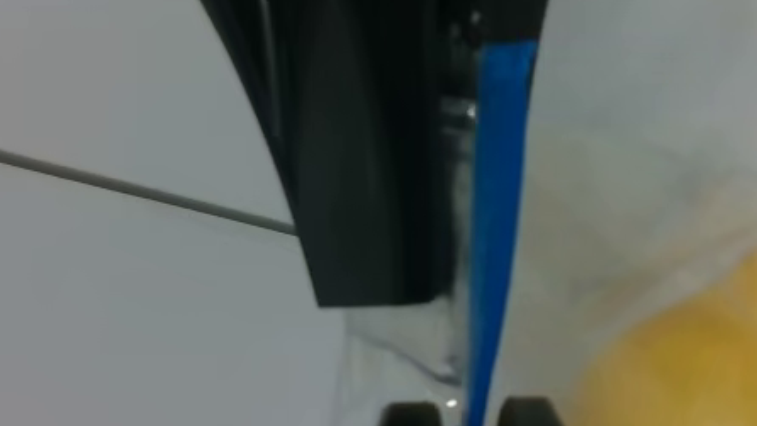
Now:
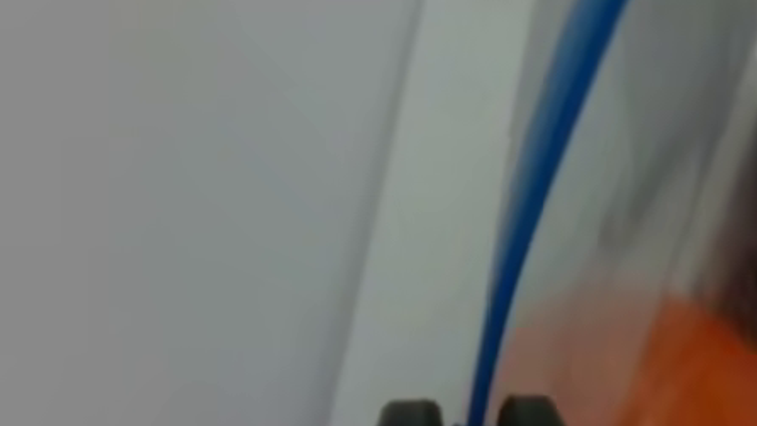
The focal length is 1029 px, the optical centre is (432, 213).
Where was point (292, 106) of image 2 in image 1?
out of view
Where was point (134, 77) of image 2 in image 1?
out of view
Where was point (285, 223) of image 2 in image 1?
out of view
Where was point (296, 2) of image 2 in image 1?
out of view
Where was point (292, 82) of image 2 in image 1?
out of view
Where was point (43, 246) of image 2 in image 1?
out of view
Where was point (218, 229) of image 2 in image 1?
out of view
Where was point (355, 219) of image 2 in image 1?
out of view
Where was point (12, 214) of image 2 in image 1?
out of view
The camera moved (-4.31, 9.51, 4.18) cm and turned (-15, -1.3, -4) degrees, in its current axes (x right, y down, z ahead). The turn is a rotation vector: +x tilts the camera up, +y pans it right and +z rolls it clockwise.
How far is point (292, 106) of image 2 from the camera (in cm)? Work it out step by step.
Match in image 1: out of view, so can't triangulate
Depth by eye ≈ 52.6 cm
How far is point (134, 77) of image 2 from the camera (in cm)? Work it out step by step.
Match in image 1: out of view, so can't triangulate
Depth by eye ≈ 48.7 cm
